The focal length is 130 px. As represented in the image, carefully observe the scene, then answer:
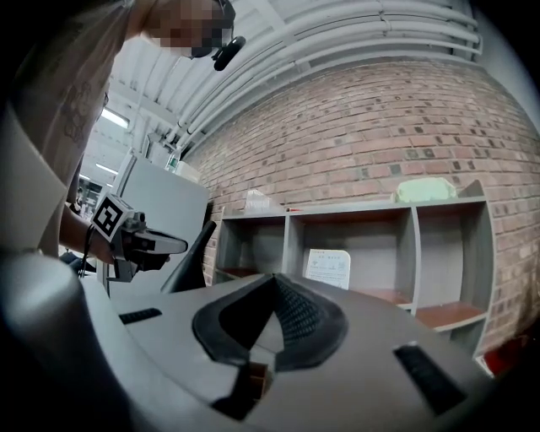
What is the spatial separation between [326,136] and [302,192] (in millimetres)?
305

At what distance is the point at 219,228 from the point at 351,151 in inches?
24.75

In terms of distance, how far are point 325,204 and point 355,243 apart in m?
0.173

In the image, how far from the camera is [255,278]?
98 millimetres

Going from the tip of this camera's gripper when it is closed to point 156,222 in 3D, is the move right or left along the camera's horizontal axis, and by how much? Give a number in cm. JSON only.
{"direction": "left", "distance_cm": 60.6}

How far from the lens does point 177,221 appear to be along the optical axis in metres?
0.634

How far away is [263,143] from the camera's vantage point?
29.92 inches

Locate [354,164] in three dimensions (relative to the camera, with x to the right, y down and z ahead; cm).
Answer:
(31.3, -18.8, 42.0)

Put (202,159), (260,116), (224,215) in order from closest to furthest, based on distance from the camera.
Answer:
1. (224,215)
2. (260,116)
3. (202,159)

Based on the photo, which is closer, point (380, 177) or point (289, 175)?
point (380, 177)

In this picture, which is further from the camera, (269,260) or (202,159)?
(202,159)

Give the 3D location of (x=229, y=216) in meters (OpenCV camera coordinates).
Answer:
(-0.178, 0.013, 0.500)

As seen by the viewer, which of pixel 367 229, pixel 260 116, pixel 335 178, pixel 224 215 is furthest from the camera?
pixel 260 116

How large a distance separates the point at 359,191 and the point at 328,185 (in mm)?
118

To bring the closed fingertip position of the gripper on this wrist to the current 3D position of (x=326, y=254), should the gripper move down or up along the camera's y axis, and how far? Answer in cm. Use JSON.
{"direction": "down", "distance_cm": 6.8}

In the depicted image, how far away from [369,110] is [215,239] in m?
1.120

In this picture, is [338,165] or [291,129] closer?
[338,165]

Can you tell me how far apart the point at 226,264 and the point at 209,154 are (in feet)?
4.172

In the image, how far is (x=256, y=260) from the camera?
534 mm

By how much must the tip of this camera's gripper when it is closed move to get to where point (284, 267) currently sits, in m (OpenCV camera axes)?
(0.038, 0.089, 0.213)

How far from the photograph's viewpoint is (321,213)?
12.18 inches

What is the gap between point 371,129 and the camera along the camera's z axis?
40.2 centimetres

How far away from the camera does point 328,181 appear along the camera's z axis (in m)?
0.464

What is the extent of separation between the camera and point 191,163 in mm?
1674

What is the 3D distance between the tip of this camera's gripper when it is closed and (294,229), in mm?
282

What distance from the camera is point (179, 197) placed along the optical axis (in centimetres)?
64.7

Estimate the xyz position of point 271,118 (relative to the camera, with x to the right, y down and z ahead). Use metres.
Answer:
(-0.012, -0.697, 0.809)
